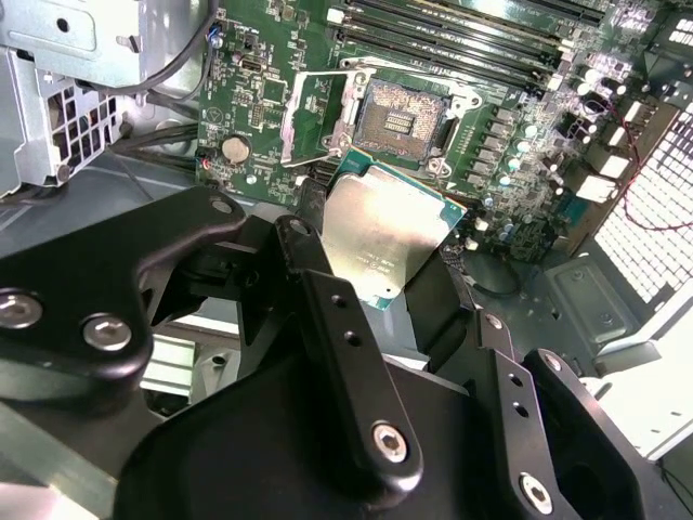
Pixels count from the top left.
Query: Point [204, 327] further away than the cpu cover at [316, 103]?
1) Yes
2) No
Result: 2
